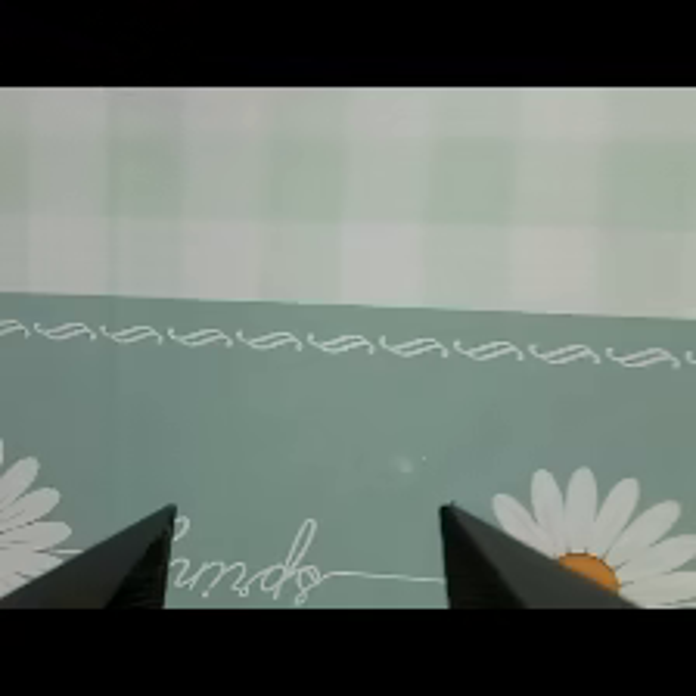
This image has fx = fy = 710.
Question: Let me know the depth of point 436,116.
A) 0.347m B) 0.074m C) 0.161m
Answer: A

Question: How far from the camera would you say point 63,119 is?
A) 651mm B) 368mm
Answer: B

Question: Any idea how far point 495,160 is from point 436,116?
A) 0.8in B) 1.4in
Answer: B

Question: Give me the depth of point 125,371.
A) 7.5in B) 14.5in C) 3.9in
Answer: B

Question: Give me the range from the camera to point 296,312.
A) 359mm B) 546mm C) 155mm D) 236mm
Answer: A

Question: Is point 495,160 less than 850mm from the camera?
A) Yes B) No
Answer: A

